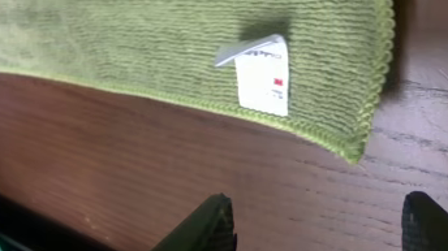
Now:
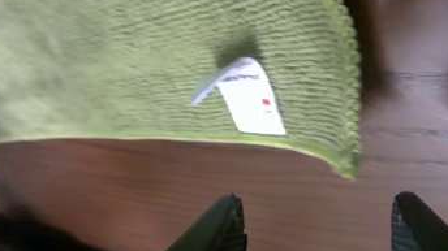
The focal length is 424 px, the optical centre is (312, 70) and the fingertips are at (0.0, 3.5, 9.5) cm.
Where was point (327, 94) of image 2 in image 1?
[346, 86]
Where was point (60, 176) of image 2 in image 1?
[6, 115]
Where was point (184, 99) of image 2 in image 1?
[190, 62]
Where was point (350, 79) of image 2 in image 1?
[378, 76]
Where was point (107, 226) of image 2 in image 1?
[36, 179]
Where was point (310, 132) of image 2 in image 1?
[316, 117]
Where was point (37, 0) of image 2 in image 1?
out of view
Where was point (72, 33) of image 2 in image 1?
out of view
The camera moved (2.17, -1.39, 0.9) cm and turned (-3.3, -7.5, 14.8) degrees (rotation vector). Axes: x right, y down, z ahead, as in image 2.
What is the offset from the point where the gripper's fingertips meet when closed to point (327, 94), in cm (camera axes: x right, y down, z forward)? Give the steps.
Match in image 1: (346, 86)
Lens distortion: small
Without the rotation = (346, 86) rotated by (3.3, 7.5, -14.8) degrees = (402, 45)
Shift in x = 402 - 327 = 75 px
Pixels from centre = 402 - 312 = 90 px
Depth = (focal length × move right - pixels from centre × move ahead) / shift = (424 × 2.17 - 90 × 0.9) / 75 = (920.08 - 81) / 75 = 839.08 / 75 = 11.2 cm
Right of the camera = (x - centre x) × depth / focal length = (327 - 312) × 11.2 / 424 = 0.4 cm
Down from the camera = (y - centre y) × depth / focal length = (94 - 70) × 11.2 / 424 = 0.6 cm
Offset = (right, down, depth) - fingertips = (0.4, 0.6, 11.2) - (0.0, 3.5, 9.5) = (0.4, -2.9, 1.7) cm
Between the fingers? no
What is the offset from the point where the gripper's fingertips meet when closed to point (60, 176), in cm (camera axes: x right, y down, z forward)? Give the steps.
Match in image 1: (6, 115)
Lens distortion: small
Without the rotation = (6, 115) rotated by (3.3, 7.5, -14.8) degrees = (101, 151)
Shift in x = 101 - 60 = 41 px
Pixels from centre = 101 - 312 = -211 px
Depth = (focal length × move right - pixels from centre × move ahead) / shift = (424 × 2.17 - (-211) × 0.9) / 41 = (920.08 - (-189.9)) / 41 = 1109.98 / 41 = 27.1 cm
Right of the camera ≈ -16.3 cm
Down from the camera ≈ 6.8 cm
Offset = (right, down, depth) - fingertips = (-16.3, 6.8, 27.1) - (0.0, 3.5, 9.5) = (-16.3, 3.3, 17.6) cm
Between the fingers? no
